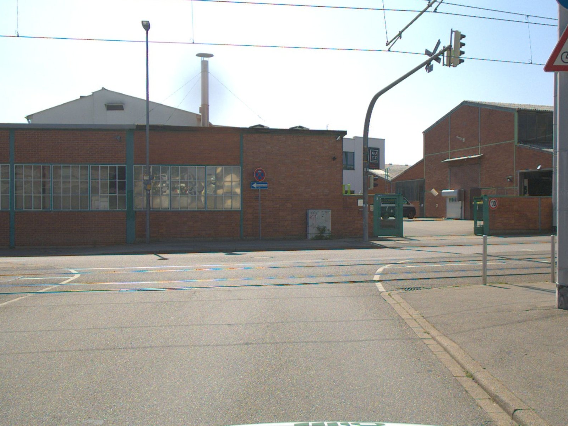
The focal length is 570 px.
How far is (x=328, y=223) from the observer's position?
27713 millimetres

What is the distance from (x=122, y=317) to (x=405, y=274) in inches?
262

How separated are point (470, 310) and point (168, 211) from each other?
811 inches

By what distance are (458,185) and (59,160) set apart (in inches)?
1200

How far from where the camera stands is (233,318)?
24.5 feet

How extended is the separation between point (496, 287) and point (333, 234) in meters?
18.7

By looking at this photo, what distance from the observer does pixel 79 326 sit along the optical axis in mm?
7143

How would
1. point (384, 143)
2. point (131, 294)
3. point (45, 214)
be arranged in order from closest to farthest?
point (131, 294)
point (45, 214)
point (384, 143)

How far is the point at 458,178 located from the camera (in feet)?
148

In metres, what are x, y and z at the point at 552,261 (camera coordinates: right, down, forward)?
(7.01, 1.21, 14.71)

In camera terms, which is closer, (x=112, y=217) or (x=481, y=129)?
(x=112, y=217)

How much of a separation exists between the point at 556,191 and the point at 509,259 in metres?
27.1

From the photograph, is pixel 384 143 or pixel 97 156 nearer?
pixel 97 156

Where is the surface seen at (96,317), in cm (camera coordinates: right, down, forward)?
(-246, 131, 766)

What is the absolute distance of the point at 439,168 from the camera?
4770 cm

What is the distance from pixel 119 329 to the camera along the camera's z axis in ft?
22.4

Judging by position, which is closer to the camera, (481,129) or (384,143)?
(481,129)

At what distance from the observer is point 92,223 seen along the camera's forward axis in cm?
2630

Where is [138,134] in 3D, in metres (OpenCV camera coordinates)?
(-6.59, -3.41, 26.39)

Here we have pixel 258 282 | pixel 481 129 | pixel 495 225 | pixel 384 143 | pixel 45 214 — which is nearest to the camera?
pixel 258 282

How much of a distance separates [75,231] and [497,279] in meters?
20.4

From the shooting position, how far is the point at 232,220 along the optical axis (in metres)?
27.2

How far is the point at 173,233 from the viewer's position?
26754mm
